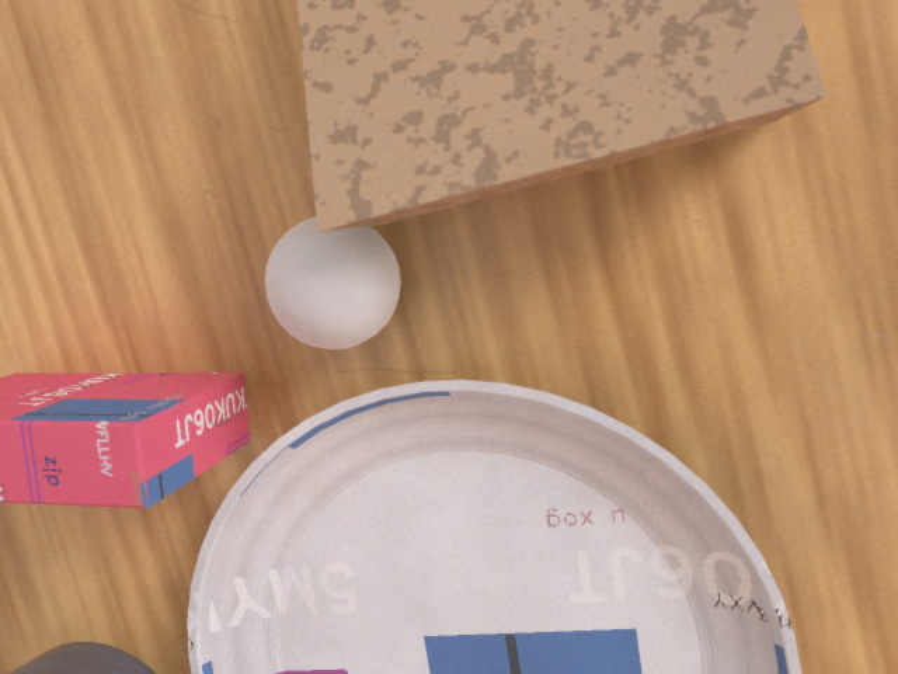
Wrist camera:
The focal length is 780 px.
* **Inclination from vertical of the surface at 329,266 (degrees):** 65°
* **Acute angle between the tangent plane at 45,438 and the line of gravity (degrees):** 90°
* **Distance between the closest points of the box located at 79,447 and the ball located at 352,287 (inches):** 0.9 inches
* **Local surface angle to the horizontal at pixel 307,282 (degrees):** 7°
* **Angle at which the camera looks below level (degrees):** 74°
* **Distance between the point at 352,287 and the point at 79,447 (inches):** 2.5 inches
